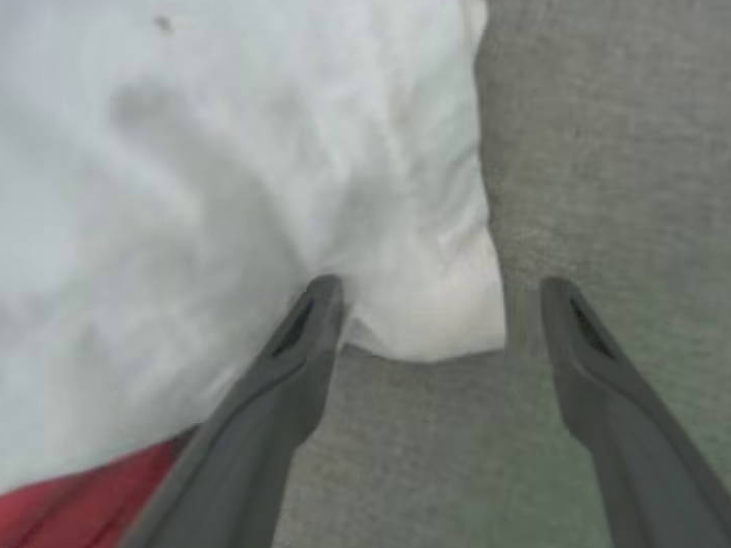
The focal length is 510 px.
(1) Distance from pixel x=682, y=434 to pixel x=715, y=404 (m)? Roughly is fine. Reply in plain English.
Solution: The direct distance between pixel x=715, y=404 and pixel x=682, y=434 works out to 0.04 meters.
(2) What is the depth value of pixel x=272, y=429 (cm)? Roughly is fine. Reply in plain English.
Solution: The range from the camera to pixel x=272, y=429 is 8 centimeters.
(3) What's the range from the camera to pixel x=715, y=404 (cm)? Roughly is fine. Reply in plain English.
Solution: In camera coordinates, pixel x=715, y=404 has a depth of 9 centimeters.
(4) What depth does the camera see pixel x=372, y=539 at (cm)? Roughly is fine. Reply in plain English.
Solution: Pixel x=372, y=539 is at a depth of 11 centimeters.
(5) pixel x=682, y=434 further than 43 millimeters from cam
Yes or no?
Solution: yes
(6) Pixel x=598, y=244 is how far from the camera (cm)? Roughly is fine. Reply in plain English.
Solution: The camera is separated from pixel x=598, y=244 by 10 centimeters.
